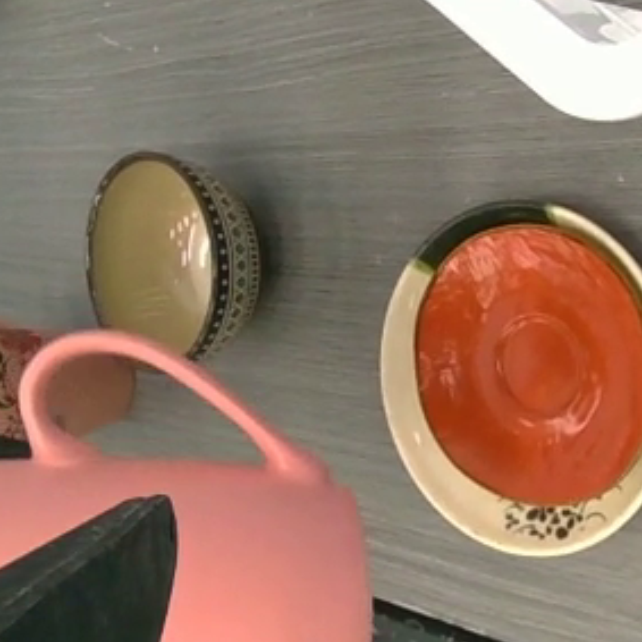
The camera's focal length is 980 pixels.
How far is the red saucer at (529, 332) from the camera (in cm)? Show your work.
True size ≈ 11.6 cm
Edges: (536, 225), (536, 504)
Apparent size = 504 - 225 = 279 px
Depth = focal length · true size / apparent size = 980 · 11.6 / 279 = 40.7 cm
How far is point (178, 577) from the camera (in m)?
0.247
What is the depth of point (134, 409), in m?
0.630
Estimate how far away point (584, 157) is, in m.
0.403
